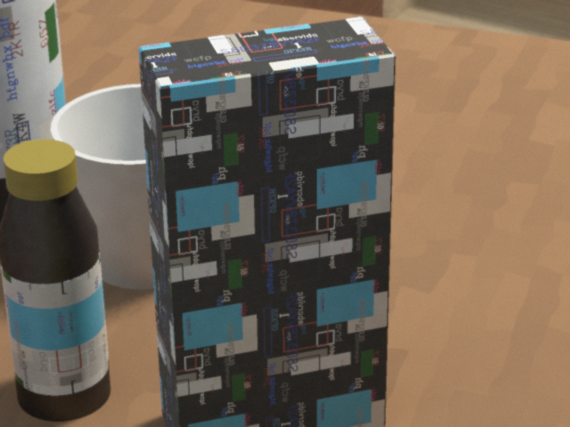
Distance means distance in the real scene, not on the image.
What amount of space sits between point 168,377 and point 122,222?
0.120m

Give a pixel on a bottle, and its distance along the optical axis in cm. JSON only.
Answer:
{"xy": [52, 286], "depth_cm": 66.9}

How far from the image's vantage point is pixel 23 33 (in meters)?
0.784

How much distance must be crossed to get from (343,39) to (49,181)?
0.447 feet

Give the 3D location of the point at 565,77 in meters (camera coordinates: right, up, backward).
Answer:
(0.178, 0.086, -1.000)

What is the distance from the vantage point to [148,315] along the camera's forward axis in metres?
0.778

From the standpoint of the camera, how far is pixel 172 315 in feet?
2.095

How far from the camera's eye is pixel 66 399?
701 millimetres

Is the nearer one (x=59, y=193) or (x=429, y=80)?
(x=59, y=193)

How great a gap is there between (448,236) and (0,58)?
0.825ft

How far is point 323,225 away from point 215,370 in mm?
78

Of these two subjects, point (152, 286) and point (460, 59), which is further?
point (460, 59)

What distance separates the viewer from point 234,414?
2.205 ft

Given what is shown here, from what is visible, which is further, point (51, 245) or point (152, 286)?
point (152, 286)

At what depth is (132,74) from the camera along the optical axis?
101.1cm

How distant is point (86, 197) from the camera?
769 millimetres

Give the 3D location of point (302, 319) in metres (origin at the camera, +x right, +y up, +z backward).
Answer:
(0.007, -0.044, -0.657)

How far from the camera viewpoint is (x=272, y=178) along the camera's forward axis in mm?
619
